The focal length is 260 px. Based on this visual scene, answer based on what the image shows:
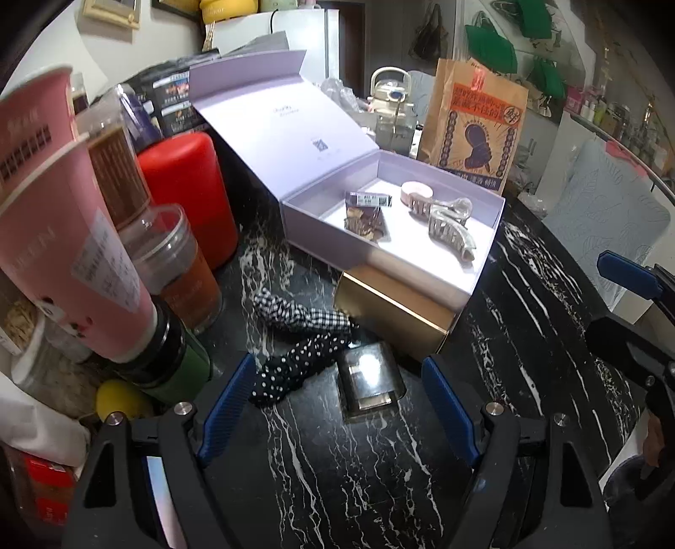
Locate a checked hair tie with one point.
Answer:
(304, 315)

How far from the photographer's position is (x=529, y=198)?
130.4 centimetres

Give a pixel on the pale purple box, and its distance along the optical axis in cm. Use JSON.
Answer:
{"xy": [380, 262], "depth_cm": 24.2}

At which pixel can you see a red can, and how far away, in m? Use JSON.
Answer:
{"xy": [186, 194], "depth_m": 0.209}

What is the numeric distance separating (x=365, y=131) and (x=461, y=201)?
23.8 cm

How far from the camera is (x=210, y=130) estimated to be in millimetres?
290

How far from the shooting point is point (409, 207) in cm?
35.3

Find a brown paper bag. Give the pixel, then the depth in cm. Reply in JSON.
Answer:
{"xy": [473, 127], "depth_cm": 30.9}

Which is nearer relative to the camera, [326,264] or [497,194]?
[326,264]

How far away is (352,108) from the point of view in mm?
457

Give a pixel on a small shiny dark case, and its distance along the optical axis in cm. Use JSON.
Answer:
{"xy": [369, 382], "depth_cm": 17.3}

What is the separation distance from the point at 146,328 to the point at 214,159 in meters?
0.185

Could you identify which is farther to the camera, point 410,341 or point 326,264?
point 326,264

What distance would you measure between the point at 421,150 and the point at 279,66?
0.975ft

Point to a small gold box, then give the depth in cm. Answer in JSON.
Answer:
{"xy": [392, 313], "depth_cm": 20.3}

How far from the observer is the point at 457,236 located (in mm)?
287

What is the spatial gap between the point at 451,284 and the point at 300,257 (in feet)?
0.574

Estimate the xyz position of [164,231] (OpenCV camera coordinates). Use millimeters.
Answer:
(-143, -45, 178)

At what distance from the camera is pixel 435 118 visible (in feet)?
1.078

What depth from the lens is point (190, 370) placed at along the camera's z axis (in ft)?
0.577

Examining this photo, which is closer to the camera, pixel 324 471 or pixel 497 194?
pixel 324 471

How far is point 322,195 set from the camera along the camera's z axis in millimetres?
331

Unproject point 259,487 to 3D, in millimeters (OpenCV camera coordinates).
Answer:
(-60, 156, 149)
